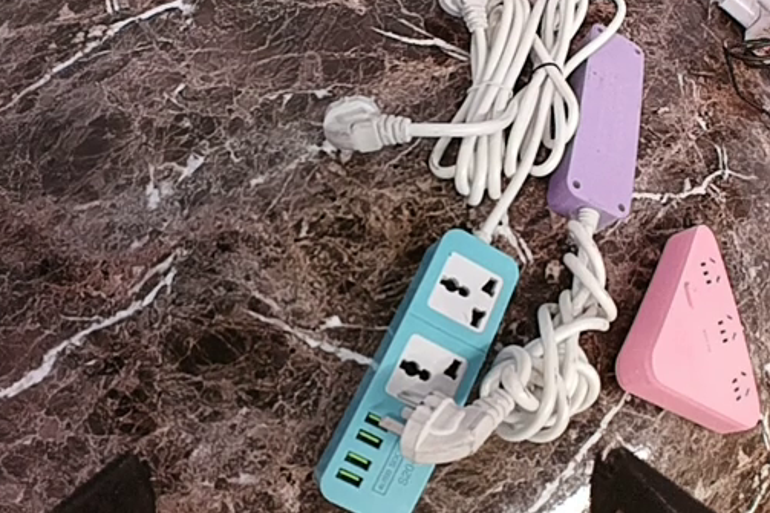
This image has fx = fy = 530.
(1) If a cloth is pulled across the picture starting from the right edge, which gets covered first: the pink adapter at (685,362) or the teal power strip?
Options: the teal power strip | the pink adapter
Solution: the pink adapter
(2) Which direction, left or right from the camera's perspective, does the pink adapter travel if someone pushes it directly toward the teal power strip?
Options: left | right
Solution: left
